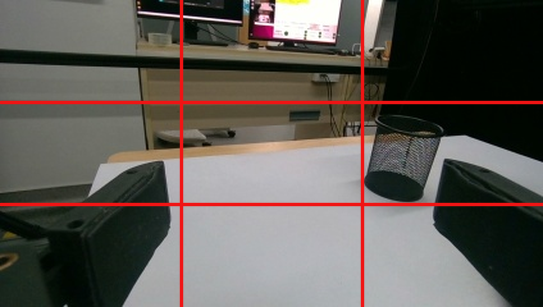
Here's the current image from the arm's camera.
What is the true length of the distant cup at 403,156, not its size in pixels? 0.128 metres
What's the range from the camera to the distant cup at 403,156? 0.353 metres
